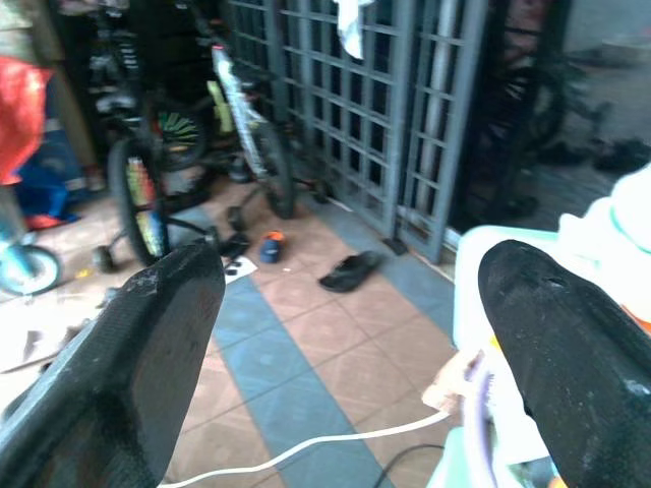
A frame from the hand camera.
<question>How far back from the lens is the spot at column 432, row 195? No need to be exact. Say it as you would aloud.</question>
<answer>One hundred twenty-one centimetres</answer>
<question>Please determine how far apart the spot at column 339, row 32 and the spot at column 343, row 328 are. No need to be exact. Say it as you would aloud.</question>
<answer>Eighty-nine centimetres</answer>
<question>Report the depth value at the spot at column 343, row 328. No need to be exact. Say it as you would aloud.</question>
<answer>One hundred twelve centimetres</answer>
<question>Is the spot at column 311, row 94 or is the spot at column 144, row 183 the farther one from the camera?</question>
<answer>The spot at column 311, row 94</answer>
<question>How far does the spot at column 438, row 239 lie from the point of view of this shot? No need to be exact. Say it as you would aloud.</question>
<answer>One hundred twenty-two centimetres</answer>
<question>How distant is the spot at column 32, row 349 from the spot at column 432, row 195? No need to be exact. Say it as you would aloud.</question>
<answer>One hundred sixteen centimetres</answer>
